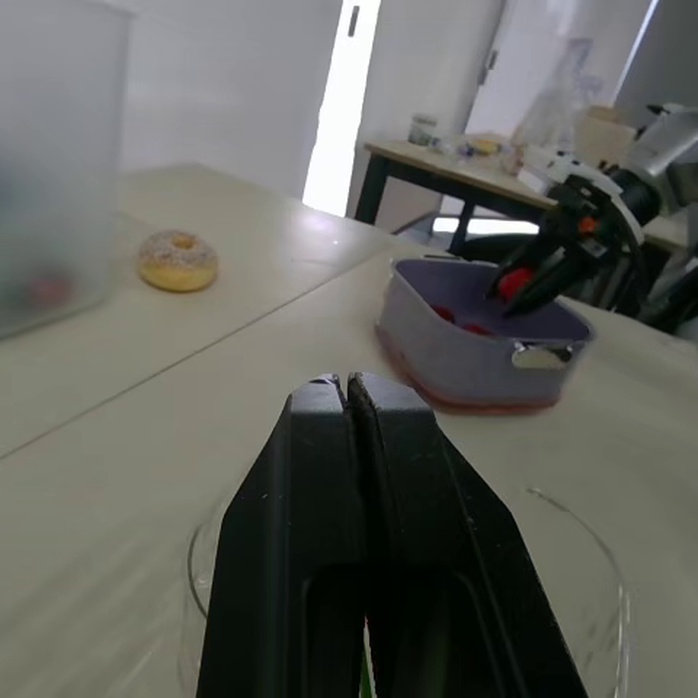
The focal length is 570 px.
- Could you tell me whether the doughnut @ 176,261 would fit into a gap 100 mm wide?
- Yes.
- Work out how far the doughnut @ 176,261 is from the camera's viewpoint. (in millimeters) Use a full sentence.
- The camera is separated from the doughnut @ 176,261 by 520 mm.
